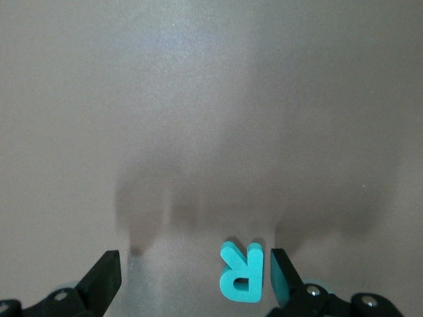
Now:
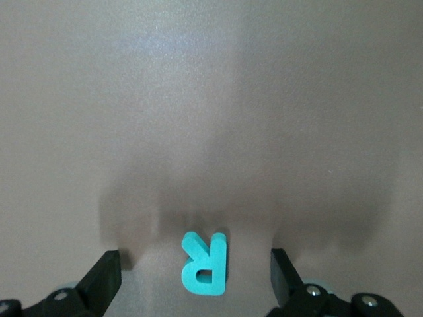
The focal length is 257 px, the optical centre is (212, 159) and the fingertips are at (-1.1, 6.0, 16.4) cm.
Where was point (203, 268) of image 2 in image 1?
[240, 277]
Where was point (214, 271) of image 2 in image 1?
[251, 279]
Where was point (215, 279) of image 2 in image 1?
[252, 287]
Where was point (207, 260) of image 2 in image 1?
[245, 269]
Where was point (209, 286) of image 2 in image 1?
[246, 294]
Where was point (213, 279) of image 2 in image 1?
[249, 287]
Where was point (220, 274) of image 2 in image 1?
[256, 283]
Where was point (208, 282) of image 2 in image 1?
[245, 290]
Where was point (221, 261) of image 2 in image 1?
[258, 271]
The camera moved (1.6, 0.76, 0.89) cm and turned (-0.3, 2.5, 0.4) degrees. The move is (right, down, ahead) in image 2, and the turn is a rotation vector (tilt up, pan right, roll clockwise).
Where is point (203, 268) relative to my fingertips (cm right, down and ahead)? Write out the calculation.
Same point in image 1: (240, 277)
Lens distortion: small
Corrected for the turn = (240, 277) rotated by (0.3, -2.5, -0.4) degrees = (229, 275)
Parallax in x = 229 - 203 = 26 px
Pixels from centre = 229 - 212 = 17 px
Depth = (focal length · move right - pixels from centre · move ahead) / parallax = (257 · 1.6 - 17 · 0.89) / 26 = (411.2 - 15.13) / 26 = 396.07 / 26 = 15.2 cm
Right of the camera = (x - centre x) · depth / focal length = (203 - 212) · 15.2 / 257 = -0.5 cm
Down from the camera = (y - centre y) · depth / focal length = (268 - 159) · 15.2 / 257 = 6.4 cm
From the fingertips = (right, down, depth) - fingertips = (-0.5, 6.4, 15.2) - (-1.1, 6.0, 16.4) = (0.6, 0.4, -1.2) cm
Between the fingers? yes
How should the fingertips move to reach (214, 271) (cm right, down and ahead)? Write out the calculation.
Same point in image 1: (251, 279)
Lens distortion: small
Corrected for the turn = (251, 279) rotated by (0.3, -2.5, -0.4) degrees = (240, 276)
Parallax in x = 240 - 214 = 26 px
Pixels from centre = 240 - 212 = 28 px
Depth = (focal length · move right - pixels from centre · move ahead) / parallax = (257 · 1.6 - 28 · 0.89) / 26 = (411.2 - 24.92) / 26 = 386.28 / 26 = 14.9 cm
Right of the camera = (x - centre x) · depth / focal length = (214 - 212) · 14.9 / 257 = 0.1 cm
Down from the camera = (y - centre y) · depth / focal length = (271 - 159) · 14.9 / 257 = 6.5 cm
From the fingertips = (right, down, depth) - fingertips = (0.1, 6.5, 14.9) - (-1.1, 6.0, 16.4) = (1.2, 0.5, -1.5) cm
Between the fingers? yes
